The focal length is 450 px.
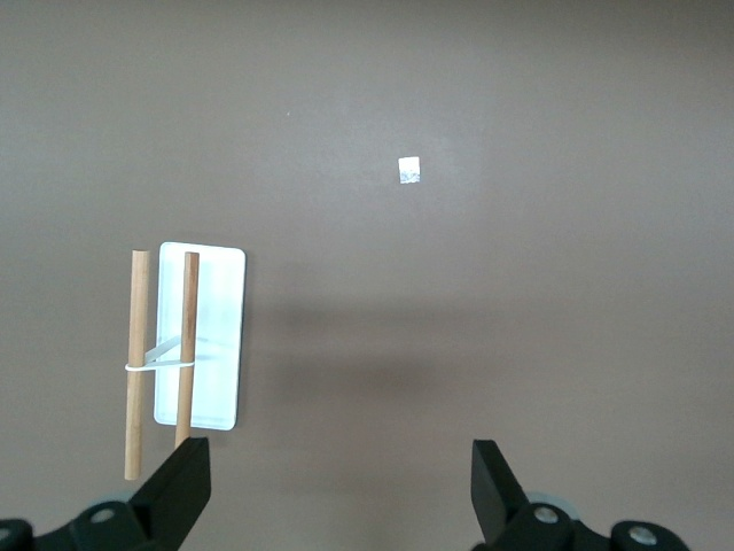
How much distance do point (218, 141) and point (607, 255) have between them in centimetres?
50.8

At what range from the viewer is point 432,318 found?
573 millimetres

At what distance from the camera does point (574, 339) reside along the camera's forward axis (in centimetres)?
57.7

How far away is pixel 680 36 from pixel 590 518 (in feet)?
2.070

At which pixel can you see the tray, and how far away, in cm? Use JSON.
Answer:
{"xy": [219, 344], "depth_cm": 57.1}

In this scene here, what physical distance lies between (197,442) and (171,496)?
24 mm

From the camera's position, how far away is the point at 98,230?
1.823ft

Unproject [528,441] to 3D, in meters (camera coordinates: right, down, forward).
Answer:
(0.212, 0.216, 0.595)

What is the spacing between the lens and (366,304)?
0.570 metres

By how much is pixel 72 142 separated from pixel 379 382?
0.486 metres

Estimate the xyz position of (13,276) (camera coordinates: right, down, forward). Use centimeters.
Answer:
(-45.6, -0.6, 56.2)

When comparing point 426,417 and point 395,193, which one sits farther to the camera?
point 426,417

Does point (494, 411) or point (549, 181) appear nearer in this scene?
point (549, 181)

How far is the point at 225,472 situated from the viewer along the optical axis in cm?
59.8

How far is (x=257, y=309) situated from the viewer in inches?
22.41

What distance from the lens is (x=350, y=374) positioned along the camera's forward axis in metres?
0.581

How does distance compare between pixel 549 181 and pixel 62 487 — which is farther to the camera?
pixel 62 487

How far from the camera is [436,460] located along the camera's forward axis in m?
0.597
